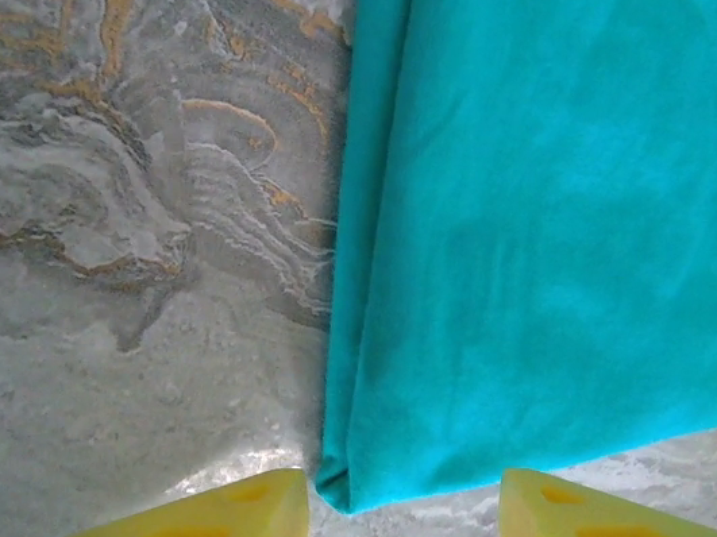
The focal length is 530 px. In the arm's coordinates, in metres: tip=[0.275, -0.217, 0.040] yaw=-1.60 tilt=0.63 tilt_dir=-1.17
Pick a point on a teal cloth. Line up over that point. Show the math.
Teal cloth: pixel (579, 211)
Spot straight below the gripper: (346, 450)
Error right in the image: about 0.066 m
Error up in the image: about 0.048 m
Image right, in the arm's axes = (cos(yaw), sin(yaw)) = (cos(-1.60), sin(-1.60)) = (-0.029, -1.000)
Image up, in the arm's axes = (-sin(yaw), cos(yaw)) = (1.000, -0.029)
Move = error right * image right + error up * image up = 0.066 * (-0.029, -1.000) + 0.048 * (1.000, -0.029) = (0.046, -0.067) m
New position = tip + move = (0.275, -0.217) + (0.046, -0.067) = (0.321, -0.284) m
Distance to move = sqrt(0.046^2 + (-0.067)^2) = 0.081 m
Lined up to begin with (within 0.02 m)? 0.081 >= 0.02, so no
